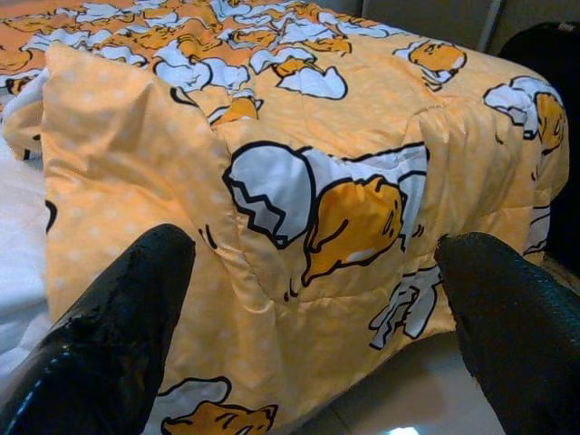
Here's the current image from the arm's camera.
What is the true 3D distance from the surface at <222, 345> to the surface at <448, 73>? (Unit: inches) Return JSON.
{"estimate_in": 23.5}
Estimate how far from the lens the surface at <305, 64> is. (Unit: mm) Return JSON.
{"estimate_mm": 678}
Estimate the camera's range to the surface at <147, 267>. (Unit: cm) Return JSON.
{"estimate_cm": 7.7}
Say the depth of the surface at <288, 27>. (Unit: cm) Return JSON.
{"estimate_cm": 87.1}
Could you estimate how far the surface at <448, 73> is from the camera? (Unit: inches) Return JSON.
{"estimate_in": 26.1}
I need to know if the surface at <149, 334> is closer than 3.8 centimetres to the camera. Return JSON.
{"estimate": false}
